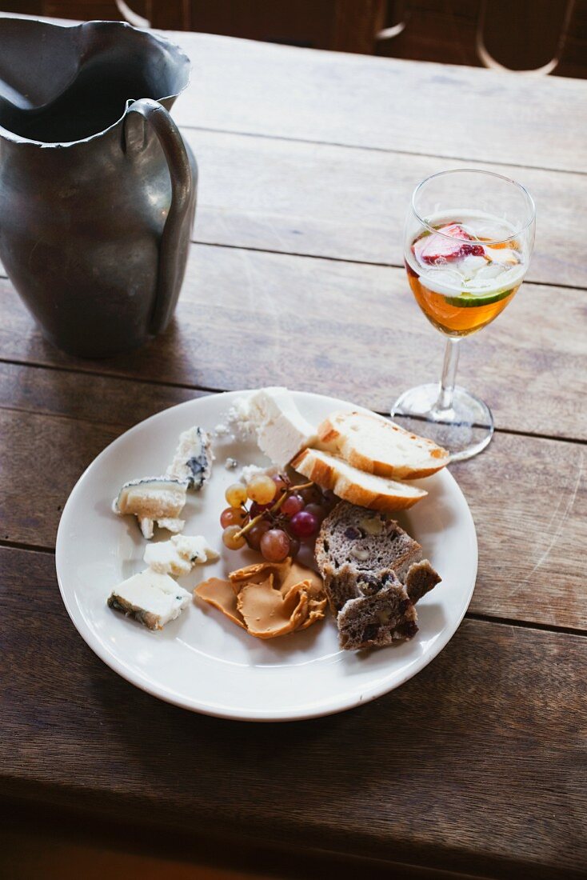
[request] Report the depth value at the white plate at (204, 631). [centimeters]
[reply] ~78.6 centimeters.
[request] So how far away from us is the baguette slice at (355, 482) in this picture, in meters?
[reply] ~0.822 meters.
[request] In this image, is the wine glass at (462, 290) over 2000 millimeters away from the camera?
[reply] No.
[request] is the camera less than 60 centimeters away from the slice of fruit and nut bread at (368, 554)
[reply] No.
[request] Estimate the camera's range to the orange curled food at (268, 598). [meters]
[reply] ~0.790 meters.
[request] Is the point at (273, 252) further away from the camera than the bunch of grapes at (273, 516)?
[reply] Yes.
